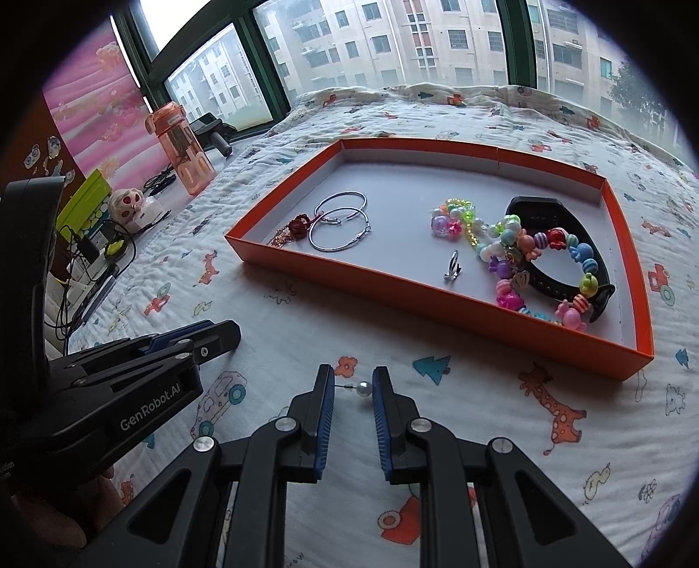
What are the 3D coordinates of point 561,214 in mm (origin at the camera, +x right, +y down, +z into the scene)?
(153, -64, 143)

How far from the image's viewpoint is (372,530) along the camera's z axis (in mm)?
85

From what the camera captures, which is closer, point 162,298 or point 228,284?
point 228,284

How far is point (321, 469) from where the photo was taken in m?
0.069

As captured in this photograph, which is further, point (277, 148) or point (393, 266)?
point (277, 148)

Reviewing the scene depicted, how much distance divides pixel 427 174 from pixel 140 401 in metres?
0.277

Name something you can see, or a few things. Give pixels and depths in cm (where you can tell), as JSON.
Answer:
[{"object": "black band", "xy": [538, 210]}, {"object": "tray", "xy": [437, 302], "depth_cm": 12.5}]

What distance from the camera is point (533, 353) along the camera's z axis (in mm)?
115

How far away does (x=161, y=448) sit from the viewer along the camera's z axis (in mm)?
128

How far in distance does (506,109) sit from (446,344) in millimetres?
437

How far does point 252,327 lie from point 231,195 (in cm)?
26.3

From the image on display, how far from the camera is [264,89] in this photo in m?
0.526

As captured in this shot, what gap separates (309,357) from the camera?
0.489 feet

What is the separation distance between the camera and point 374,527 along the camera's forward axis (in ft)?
0.282

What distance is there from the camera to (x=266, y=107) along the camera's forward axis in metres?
0.620

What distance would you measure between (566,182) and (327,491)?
301 millimetres

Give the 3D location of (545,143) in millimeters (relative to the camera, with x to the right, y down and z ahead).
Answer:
(260, -212, 241)

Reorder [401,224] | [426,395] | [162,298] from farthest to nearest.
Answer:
[162,298], [401,224], [426,395]
